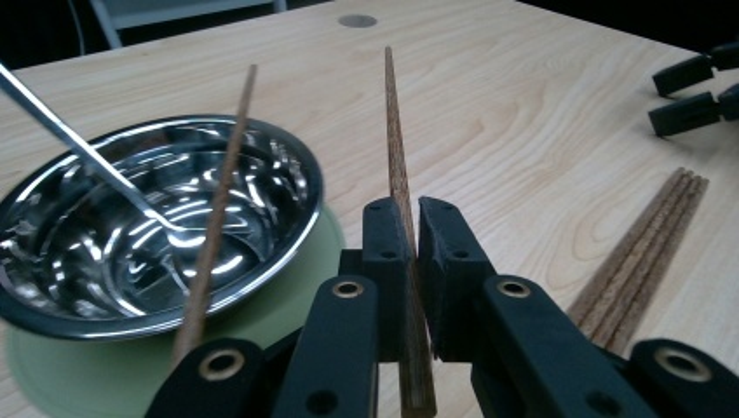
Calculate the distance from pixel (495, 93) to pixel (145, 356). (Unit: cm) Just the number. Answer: 33.4
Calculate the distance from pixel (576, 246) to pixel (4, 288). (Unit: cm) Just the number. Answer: 26.5
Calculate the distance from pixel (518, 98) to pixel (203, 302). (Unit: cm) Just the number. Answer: 32.3
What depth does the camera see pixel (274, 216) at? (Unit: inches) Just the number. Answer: 7.8
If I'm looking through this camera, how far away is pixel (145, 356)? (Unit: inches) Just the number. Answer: 6.4
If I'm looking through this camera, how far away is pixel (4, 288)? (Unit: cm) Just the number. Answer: 13.1
